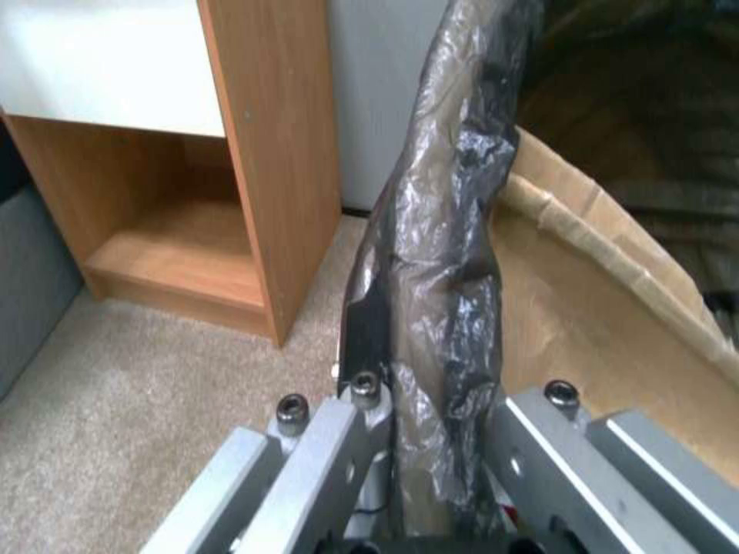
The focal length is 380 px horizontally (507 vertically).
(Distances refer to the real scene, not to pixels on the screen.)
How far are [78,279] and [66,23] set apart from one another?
1.374ft

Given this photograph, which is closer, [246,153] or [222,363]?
[246,153]

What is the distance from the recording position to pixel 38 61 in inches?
16.43

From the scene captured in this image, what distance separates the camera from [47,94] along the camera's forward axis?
1.450ft

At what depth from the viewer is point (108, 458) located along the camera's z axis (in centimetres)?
50.5

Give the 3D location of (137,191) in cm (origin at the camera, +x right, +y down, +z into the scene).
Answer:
(-46.0, -13.5, 74.9)

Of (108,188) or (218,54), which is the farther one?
(108,188)

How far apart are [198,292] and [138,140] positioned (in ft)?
1.02

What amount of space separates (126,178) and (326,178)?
39.1 centimetres

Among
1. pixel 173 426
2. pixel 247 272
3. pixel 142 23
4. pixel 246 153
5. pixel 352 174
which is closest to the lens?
pixel 142 23

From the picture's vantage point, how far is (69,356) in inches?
23.96

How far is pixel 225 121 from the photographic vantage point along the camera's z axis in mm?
419

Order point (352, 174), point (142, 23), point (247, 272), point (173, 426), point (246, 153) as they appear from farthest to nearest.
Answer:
point (352, 174), point (247, 272), point (173, 426), point (246, 153), point (142, 23)

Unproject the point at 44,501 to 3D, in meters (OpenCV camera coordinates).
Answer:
(-0.408, 0.209, 0.472)

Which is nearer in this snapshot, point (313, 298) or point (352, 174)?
point (313, 298)

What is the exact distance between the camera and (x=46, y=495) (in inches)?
18.74

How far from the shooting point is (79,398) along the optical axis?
22.08 inches

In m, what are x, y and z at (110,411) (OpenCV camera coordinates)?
(-0.376, 0.143, 0.547)

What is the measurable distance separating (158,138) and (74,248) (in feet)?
0.79

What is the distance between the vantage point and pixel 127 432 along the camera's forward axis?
526 millimetres

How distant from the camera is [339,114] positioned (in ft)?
2.36

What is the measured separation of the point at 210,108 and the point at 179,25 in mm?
63

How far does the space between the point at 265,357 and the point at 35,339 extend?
37.3 cm
